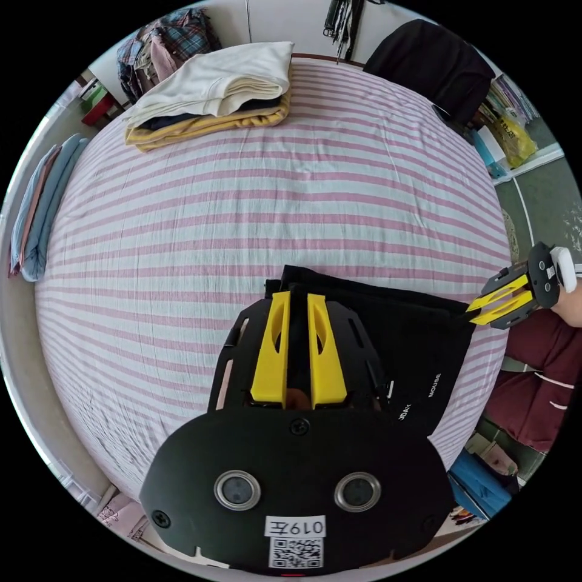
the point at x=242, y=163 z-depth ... 21.7 cm
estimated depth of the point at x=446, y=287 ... 24.1 cm
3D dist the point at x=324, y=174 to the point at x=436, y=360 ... 37.3 cm
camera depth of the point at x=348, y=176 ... 22.4 cm
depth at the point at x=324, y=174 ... 22.4 cm
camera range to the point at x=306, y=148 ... 22.0 cm
